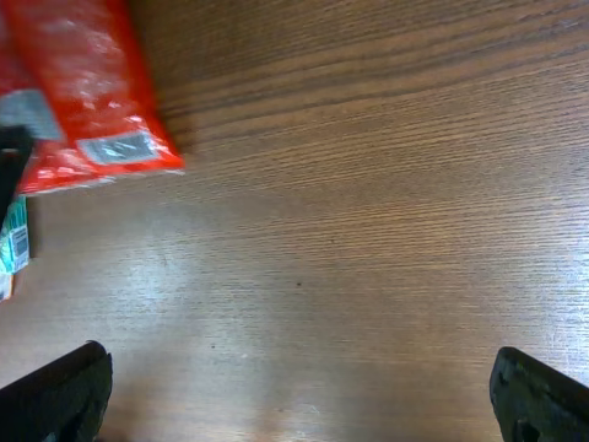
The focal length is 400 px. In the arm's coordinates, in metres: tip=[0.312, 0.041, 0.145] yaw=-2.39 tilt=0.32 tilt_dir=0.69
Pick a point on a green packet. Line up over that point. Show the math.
Green packet: pixel (12, 251)
Where the gripper would land: (384, 180)
Offset right in the picture ≈ -0.303 m
Offset up in the picture ≈ -0.089 m
Picture right, in the arm's axes = (cos(yaw), sin(yaw)) = (cos(-2.39), sin(-2.39)) = (-0.731, -0.683)
Picture up, in the arm's axes = (-sin(yaw), cos(yaw)) = (0.683, -0.731)
Move = offset right × picture right + offset up × picture up = -0.303 × (-0.731, -0.683) + (-0.089) × (0.683, -0.731) = (0.161, 0.272) m
Goal = tip + move = (0.312, 0.041) + (0.161, 0.272) = (0.473, 0.313) m
Distance to move = √(0.161² + 0.272²) = 0.316 m
Lined up before the move (within 0.02 m)? 0.316 ≥ 0.02, so no
